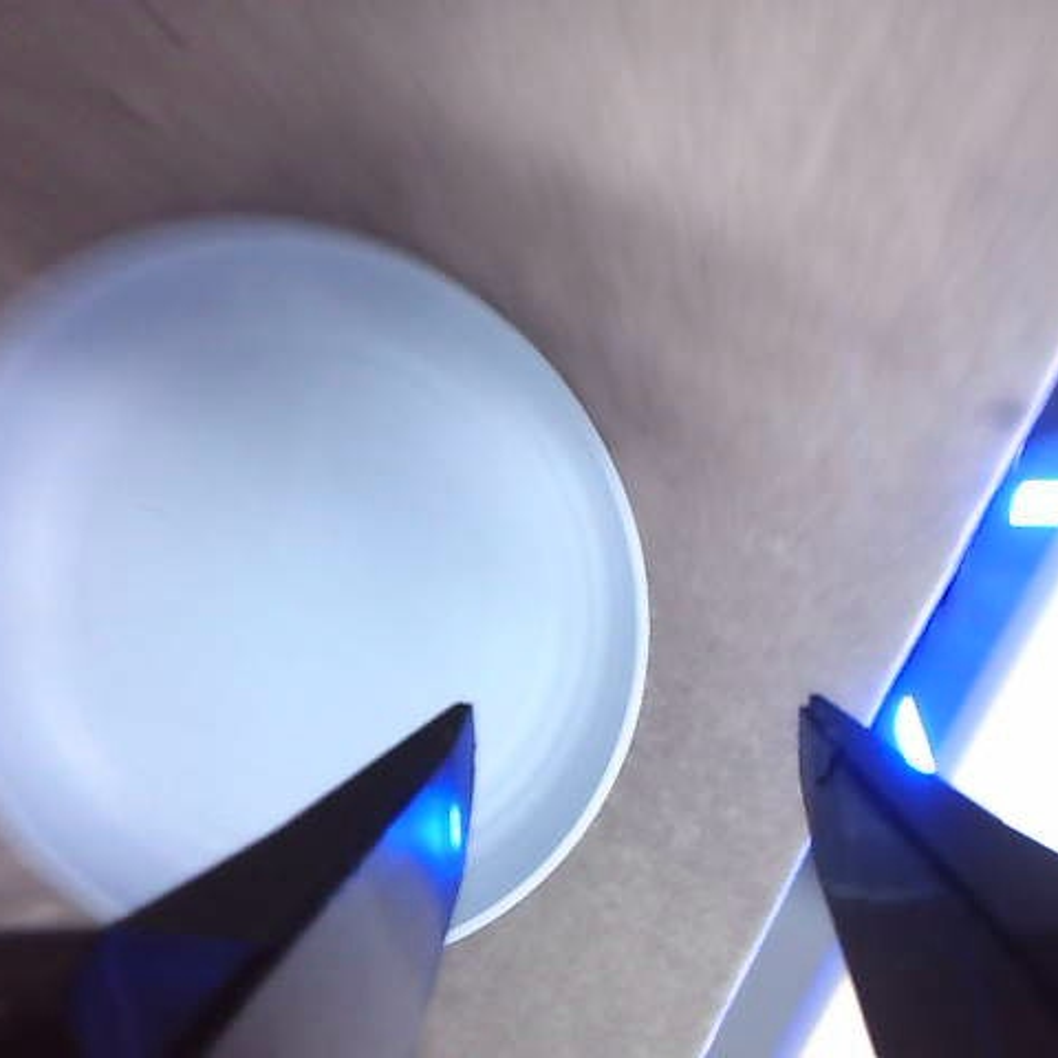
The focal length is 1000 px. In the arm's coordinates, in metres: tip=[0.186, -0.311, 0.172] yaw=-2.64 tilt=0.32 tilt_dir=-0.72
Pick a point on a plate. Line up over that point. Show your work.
Plate: at (247, 549)
Where the gripper would land: (708, 601)
Error right in the picture ≈ -0.132 m
Error up in the picture ≈ 0.015 m
Picture right, in the arm's axes = (cos(yaw), sin(yaw)) = (cos(-2.64), sin(-2.64)) = (-0.877, -0.481)
Picture up, in the arm's axes = (-sin(yaw), cos(yaw)) = (0.481, -0.877)
Move = error right * picture right + error up * picture up = -0.132 * (-0.877, -0.481) + 0.015 * (0.481, -0.877) = (0.123, 0.050) m
Target = tip + move = (0.186, -0.311) + (0.123, 0.050) = (0.309, -0.261) m
Length of the move = sqrt(0.123^2 + 0.050^2) = 0.133 m
Lined up already (within 0.02 m)? 0.133 >= 0.02, so no
